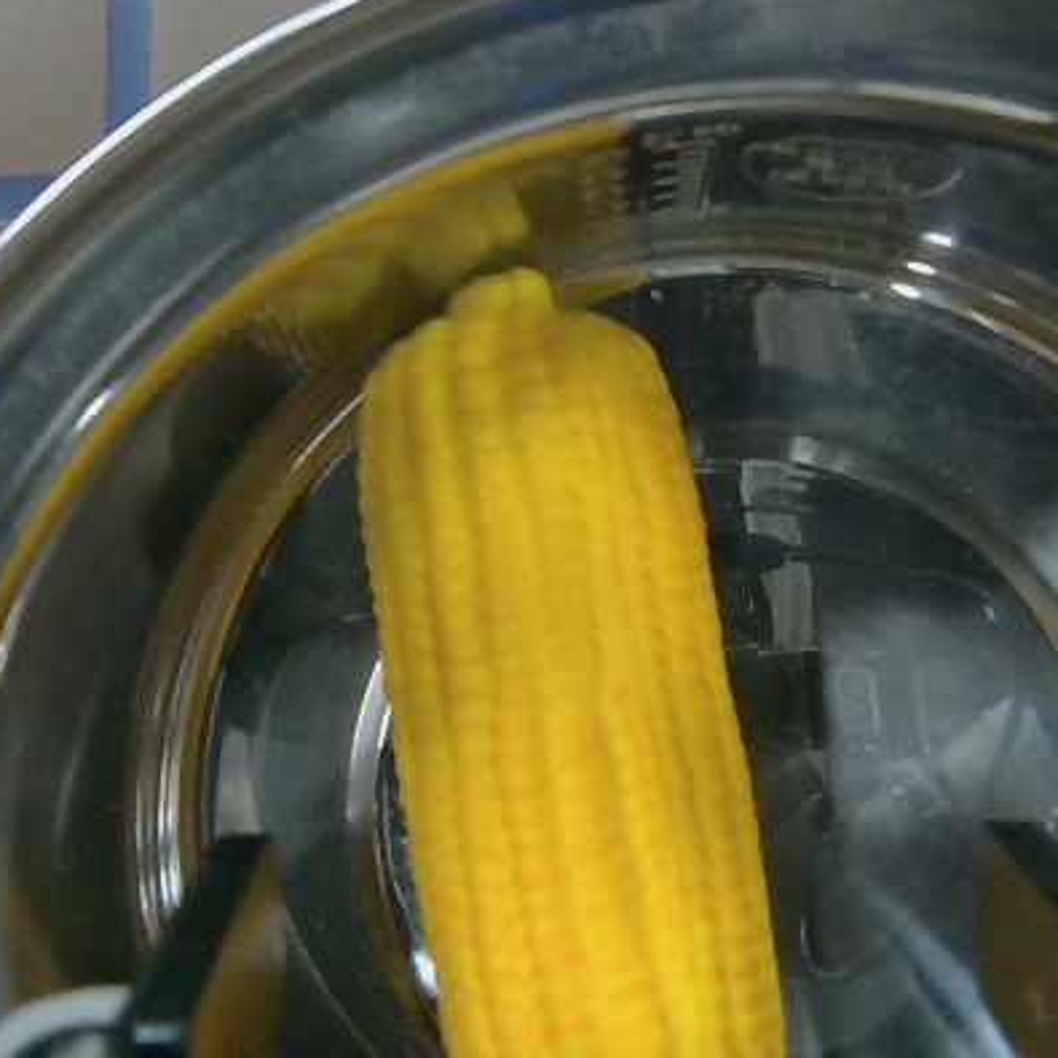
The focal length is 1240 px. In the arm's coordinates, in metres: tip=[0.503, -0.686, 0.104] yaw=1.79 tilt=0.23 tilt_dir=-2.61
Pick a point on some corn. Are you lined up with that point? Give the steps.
Corn: pixel (579, 802)
Where the gripper would land: (620, 858)
Gap right in the picture ≈ -0.006 m
Gap up in the picture ≈ 0.007 m
Picture right, in the arm's axes = (cos(yaw), sin(yaw)) = (cos(1.79), sin(1.79)) = (-0.217, 0.976)
Picture up, in the arm's axes = (-sin(yaw), cos(yaw)) = (-0.976, -0.217)
Move = gap right × picture right + gap up × picture up = -0.006 × (-0.217, 0.976) + 0.007 × (-0.976, -0.217) = (-0.006, -0.007) m
New position = tip + move = (0.503, -0.686) + (-0.006, -0.007) = (0.497, -0.693) m
Length of the move = √((-0.006)² + (-0.007)²) = 0.009 m
Lined up (within 0.02 m)? 0.009 < 0.02, so yes
